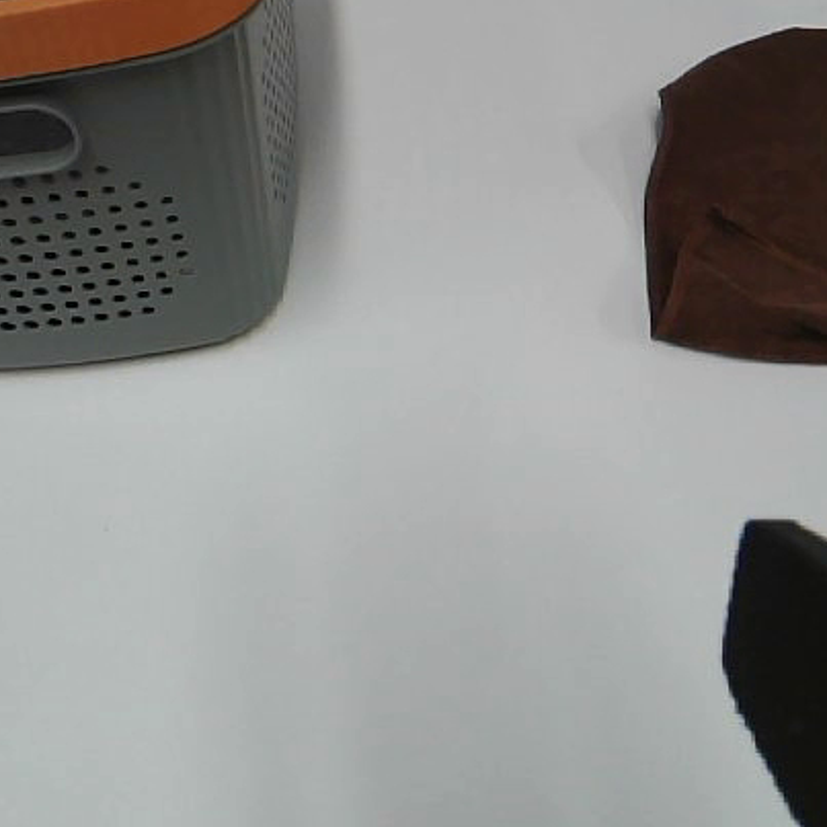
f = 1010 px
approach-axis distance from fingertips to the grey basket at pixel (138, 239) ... 0.298 meters
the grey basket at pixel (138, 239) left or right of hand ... left
